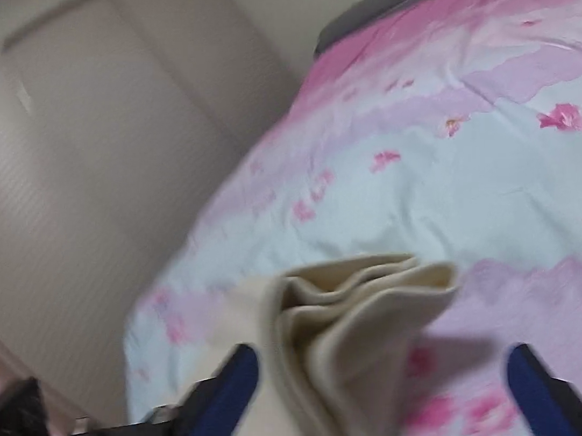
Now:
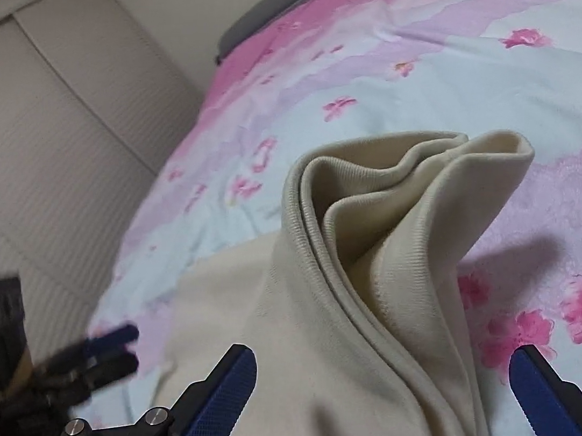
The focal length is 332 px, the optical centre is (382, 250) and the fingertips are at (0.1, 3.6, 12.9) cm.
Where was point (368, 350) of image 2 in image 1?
[291, 399]
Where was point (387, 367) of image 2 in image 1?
[300, 411]
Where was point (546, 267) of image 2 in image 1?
[475, 365]
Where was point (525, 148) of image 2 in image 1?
[456, 282]
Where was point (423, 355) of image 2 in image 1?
[332, 409]
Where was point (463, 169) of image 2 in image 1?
[387, 299]
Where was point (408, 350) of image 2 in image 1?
[322, 404]
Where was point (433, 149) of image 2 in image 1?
[378, 272]
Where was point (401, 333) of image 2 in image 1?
[320, 393]
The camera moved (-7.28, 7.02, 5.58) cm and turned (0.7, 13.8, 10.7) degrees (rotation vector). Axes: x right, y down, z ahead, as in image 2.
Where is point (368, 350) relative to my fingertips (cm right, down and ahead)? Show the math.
Match in image 1: (291, 399)
Lens distortion: significant, but it mostly cancels in the depth
Without the rotation = (291, 399) rotated by (-0.7, -13.8, -10.7) degrees = (231, 442)
Disparity in x = 231 - 368 = -137 px
Pixels from centre = 231 - 382 = -151 px
Depth = (focal length · move right - pixels from centre · move ahead) / disparity = (332 · (-7.28) - (-151) · 5.58) / (-137) = (-2416.96 - (-842.58)) / (-137) = -1574.38 / (-137) = 11.5 cm
Right of the camera = (x - centre x) · depth / focal length = (368 - 382) · 11.5 / 332 = -0.5 cm
Down from the camera = (y - centre y) · depth / focal length = (350 - 250) · 11.5 / 332 = 3.5 cm
Offset = (right, down, depth) - fingertips = (-0.5, 3.5, 11.5) - (0.1, 3.6, 12.9) = (-0.6, -0.1, -1.4) cm
Would closing now pinch that exact spot? yes
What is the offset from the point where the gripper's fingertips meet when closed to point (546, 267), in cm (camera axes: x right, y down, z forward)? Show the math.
Match in image 1: (475, 365)
Lens distortion: significant, but it mostly cancels in the depth
Without the rotation = (475, 365) rotated by (-0.7, -13.8, -10.7) degrees = (412, 353)
Disparity in x = 412 - 546 = -134 px
Pixels from centre = 412 - 382 = 30 px
Depth = (focal length · move right - pixels from centre · move ahead) / disparity = (332 · (-7.28) - 30 · 5.58) / (-134) = (-2416.96 - 167.4) / (-134) = -2584.36 / (-134) = 19.3 cm
Right of the camera ≈ 10.4 cm
Down from the camera ≈ 1.1 cm
Offset = (right, down, depth) - fingertips = (10.4, 1.1, 19.3) - (0.1, 3.6, 12.9) = (10.3, -2.5, 6.4) cm
Would closing now pinch that exact spot? no
